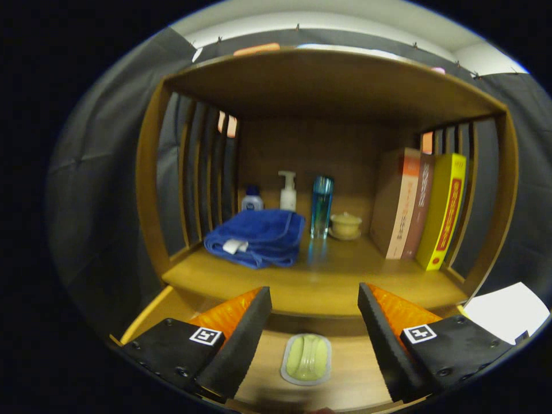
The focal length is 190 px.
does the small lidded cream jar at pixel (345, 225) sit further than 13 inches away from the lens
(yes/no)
Yes.
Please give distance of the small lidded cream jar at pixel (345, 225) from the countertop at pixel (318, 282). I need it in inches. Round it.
Measured point to point, the small lidded cream jar at pixel (345, 225) and the countertop at pixel (318, 282) are 8 inches apart.
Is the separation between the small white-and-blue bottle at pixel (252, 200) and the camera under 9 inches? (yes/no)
No.
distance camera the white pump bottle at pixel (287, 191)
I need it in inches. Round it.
Looking through the camera, the white pump bottle at pixel (287, 191) is about 20 inches away.
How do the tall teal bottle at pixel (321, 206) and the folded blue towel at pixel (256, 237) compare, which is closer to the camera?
Looking at the tall teal bottle at pixel (321, 206) and the folded blue towel at pixel (256, 237), the camera sits closer to the folded blue towel.
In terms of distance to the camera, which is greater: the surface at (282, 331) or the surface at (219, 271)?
Between the surface at (282, 331) and the surface at (219, 271), the more distant from the lens is the surface at (219, 271).
